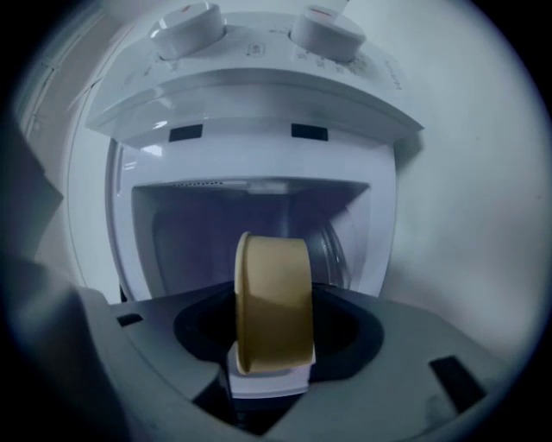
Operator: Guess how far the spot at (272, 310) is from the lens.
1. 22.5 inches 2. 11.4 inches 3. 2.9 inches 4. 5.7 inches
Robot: 3
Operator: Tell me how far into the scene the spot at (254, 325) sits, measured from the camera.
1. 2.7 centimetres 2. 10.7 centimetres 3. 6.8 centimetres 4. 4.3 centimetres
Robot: 3
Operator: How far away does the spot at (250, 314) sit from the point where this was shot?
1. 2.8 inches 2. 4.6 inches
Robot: 1
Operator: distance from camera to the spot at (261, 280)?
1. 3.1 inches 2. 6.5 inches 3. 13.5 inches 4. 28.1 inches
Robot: 1
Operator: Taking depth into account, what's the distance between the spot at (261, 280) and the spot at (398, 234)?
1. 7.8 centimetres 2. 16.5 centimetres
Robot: 2
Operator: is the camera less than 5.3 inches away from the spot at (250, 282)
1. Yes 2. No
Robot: 1
